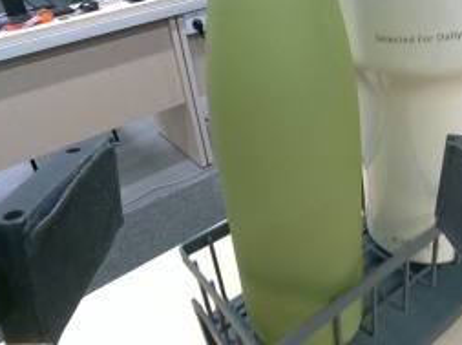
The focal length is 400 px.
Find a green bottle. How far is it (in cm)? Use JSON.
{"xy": [282, 77], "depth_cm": 14.7}
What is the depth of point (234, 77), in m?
0.151
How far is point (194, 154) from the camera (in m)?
1.830
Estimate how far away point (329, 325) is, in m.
0.208
